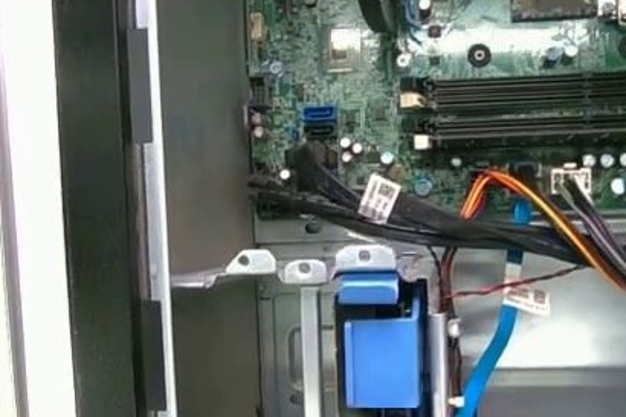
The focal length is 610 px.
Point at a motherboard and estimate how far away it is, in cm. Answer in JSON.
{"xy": [442, 35], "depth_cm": 31.1}
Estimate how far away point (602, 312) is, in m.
0.33
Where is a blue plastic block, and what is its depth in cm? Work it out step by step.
Position in the image: (383, 359)
Endpoints: (344, 352), (420, 352)
Size in pixels = 420 - 344 = 76 px
Physical size ≈ 2.2 cm
Distance = focal length × physical size / size in pixels = 610 × 2.2 / 76 = 17.7 cm
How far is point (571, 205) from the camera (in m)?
0.27
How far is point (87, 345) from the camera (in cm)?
16.8
